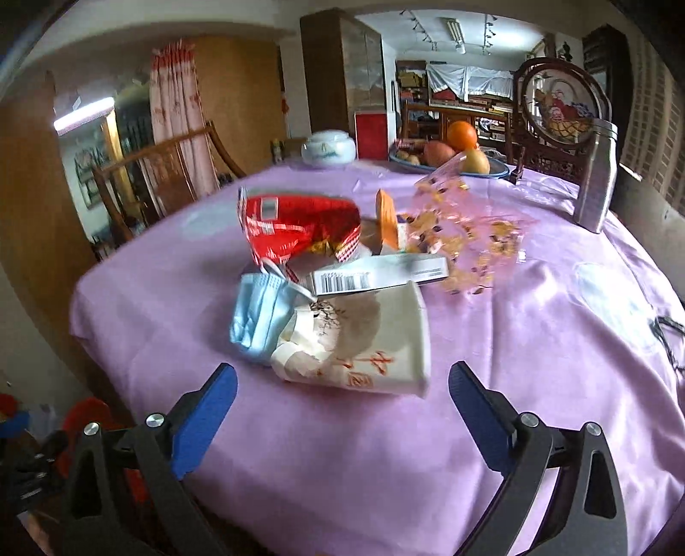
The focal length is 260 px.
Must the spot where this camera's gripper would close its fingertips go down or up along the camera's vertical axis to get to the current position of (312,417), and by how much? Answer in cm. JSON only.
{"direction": "down", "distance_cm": 3.1}

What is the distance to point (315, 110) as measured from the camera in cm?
211.9

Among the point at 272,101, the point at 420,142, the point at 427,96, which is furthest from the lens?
the point at 427,96

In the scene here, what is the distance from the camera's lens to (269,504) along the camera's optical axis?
0.088 m

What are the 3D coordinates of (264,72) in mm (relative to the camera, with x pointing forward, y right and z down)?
(1762, -751, -2077)

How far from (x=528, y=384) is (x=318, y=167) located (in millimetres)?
605

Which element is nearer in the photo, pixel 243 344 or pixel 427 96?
pixel 243 344

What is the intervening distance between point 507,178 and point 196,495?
28.07 inches

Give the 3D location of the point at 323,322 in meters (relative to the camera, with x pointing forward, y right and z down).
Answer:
(0.158, -0.013, 0.019)

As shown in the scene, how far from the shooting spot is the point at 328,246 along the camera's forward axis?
211 millimetres

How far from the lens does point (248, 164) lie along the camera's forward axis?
6.725 ft

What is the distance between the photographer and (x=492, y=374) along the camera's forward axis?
0.145 meters

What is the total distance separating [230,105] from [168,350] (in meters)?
2.296

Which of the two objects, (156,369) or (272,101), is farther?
(272,101)

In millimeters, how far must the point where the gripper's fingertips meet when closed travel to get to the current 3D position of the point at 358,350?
9

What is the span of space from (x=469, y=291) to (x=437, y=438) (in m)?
0.129

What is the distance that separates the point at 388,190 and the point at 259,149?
7.261ft

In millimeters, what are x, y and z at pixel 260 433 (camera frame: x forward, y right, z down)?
(119, -44, 75)

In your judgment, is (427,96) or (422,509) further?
(427,96)

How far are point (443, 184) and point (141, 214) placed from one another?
3689mm

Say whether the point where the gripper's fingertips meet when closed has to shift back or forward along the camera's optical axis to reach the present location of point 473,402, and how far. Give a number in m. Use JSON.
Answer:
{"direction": "back", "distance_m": 0.046}

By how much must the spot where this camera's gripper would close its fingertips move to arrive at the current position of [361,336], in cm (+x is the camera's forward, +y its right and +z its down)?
(1.2, 0.8, -1.2)

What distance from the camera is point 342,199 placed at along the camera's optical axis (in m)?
0.225

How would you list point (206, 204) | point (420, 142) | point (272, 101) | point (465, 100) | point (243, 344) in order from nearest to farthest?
point (243, 344), point (206, 204), point (420, 142), point (272, 101), point (465, 100)

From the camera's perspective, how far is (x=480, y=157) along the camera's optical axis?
0.454 metres

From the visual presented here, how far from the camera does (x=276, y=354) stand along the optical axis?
0.140 meters

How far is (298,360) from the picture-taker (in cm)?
13.7
